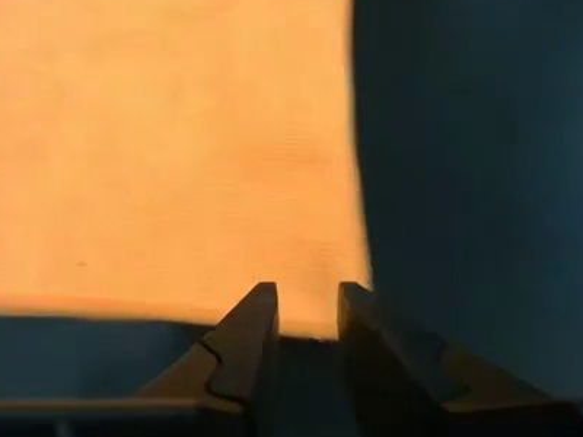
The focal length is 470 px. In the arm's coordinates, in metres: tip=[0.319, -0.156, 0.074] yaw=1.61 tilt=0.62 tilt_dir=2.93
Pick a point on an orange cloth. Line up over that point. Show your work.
Orange cloth: at (92, 163)
Going straight down, the gripper lands at: (257, 322)
Error right in the picture ≈ -0.067 m
Error up in the picture ≈ 0.063 m
Picture right, in the arm's axes = (cos(yaw), sin(yaw)) = (cos(1.61), sin(1.61)) = (-0.039, 0.999)
Picture up, in the arm's axes = (-sin(yaw), cos(yaw)) = (-0.999, -0.039)
Move = error right · picture right + error up · picture up = -0.067 · (-0.039, 0.999) + 0.063 · (-0.999, -0.039) = (-0.060, -0.069) m
Target = tip + move = (0.319, -0.156) + (-0.060, -0.069) = (0.259, -0.225) m
Distance to move = √((-0.060)² + (-0.069)²) = 0.091 m
Already lined up (within 0.02 m)? 0.091 ≥ 0.02, so no
